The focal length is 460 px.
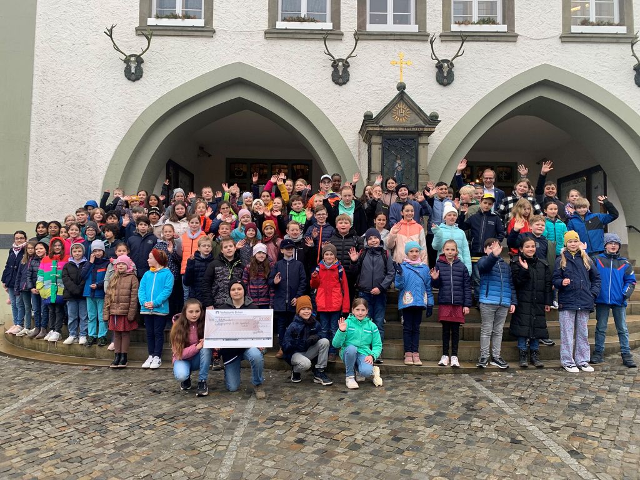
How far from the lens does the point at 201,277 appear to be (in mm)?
6023

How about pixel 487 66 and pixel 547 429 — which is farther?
pixel 487 66

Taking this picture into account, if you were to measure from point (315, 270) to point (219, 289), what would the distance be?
125cm

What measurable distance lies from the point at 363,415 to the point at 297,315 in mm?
1447

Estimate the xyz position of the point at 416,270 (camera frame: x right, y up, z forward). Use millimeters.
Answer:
(1237, -396, 5891)

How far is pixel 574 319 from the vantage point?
5.81m

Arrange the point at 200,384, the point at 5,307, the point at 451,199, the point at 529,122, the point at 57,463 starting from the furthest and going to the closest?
1. the point at 529,122
2. the point at 5,307
3. the point at 451,199
4. the point at 200,384
5. the point at 57,463

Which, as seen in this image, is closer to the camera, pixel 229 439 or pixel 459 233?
pixel 229 439

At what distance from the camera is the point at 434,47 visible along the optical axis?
10.4 m

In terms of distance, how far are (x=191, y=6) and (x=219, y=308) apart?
8100 millimetres

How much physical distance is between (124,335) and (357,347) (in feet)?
10.3

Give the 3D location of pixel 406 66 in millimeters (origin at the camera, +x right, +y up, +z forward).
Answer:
(1946, 3898, 10336)

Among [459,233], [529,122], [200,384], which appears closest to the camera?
[200,384]

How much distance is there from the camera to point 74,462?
11.5 ft

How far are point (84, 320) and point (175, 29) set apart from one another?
681 centimetres

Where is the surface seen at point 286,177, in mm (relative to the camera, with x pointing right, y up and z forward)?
(-1080, 2030, 14859)

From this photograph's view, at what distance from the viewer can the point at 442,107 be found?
10375 millimetres

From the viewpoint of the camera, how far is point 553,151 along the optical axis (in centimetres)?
1470

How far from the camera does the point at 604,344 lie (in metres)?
6.03

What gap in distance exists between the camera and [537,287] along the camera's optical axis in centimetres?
585

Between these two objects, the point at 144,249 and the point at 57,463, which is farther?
the point at 144,249

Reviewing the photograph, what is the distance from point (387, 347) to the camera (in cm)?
610

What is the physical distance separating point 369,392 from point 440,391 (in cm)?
78
